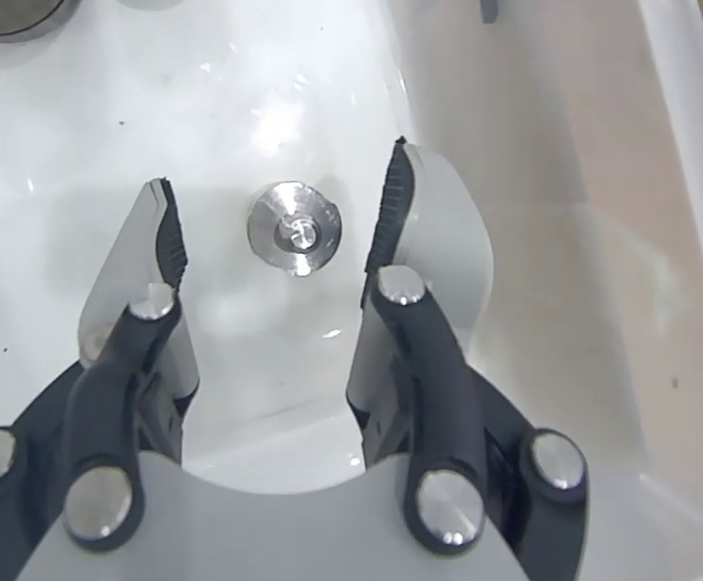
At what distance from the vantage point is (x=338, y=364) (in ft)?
0.600

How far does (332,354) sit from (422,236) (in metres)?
0.087

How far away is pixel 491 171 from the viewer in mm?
141

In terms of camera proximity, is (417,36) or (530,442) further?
(417,36)

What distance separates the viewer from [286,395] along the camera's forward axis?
0.181 meters

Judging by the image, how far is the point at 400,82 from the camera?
16.3cm

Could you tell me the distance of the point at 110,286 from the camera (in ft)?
0.306

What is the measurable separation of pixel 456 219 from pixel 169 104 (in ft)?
0.351

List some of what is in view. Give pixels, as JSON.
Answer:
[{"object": "small steel pin", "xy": [294, 228]}]

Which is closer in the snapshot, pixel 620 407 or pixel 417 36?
pixel 620 407

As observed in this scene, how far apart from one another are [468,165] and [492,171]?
13 millimetres

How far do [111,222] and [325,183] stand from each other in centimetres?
7.6

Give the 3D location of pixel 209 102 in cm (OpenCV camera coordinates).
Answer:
(-5.0, -6.4, 15.1)

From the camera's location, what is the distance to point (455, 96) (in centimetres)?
14.2

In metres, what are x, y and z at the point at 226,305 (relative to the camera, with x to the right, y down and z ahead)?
(-0.045, 0.006, 0.169)

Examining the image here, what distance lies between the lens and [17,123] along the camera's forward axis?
0.139 m

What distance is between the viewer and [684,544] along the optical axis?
0.373 ft

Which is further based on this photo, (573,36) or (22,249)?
(22,249)
